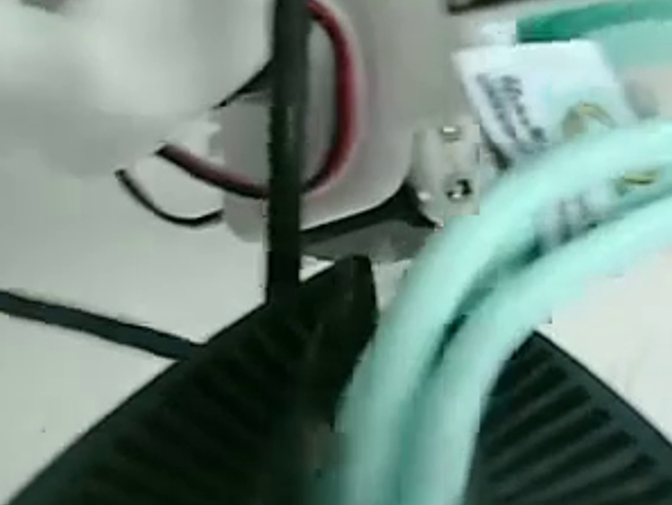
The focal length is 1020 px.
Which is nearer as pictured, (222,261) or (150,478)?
(150,478)

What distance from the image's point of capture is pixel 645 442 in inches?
3.92

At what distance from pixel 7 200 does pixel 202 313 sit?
0.070 metres

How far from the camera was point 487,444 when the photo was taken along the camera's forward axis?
0.105 meters

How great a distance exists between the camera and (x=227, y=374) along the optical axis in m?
0.117

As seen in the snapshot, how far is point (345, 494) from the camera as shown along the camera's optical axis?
108mm

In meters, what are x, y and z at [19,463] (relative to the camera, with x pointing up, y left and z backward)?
(-0.059, 0.090, -0.310)

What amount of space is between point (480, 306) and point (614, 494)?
27 mm

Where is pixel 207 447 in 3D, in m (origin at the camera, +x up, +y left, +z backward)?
(-0.019, 0.013, -0.105)

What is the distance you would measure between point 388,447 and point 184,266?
240 mm

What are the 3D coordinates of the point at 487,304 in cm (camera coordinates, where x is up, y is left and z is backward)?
(-0.6, -1.7, -11.3)

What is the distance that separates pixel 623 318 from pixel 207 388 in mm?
294

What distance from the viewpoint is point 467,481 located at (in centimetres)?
10.4

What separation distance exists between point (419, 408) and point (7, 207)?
251 mm

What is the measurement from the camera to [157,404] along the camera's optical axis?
11.2 centimetres

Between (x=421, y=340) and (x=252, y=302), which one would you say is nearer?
(x=421, y=340)

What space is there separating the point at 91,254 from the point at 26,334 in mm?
31

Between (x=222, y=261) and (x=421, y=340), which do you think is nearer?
(x=421, y=340)

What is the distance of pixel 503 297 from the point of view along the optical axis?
0.113 m

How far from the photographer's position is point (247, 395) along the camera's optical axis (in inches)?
4.46

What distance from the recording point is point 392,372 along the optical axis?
0.109 metres
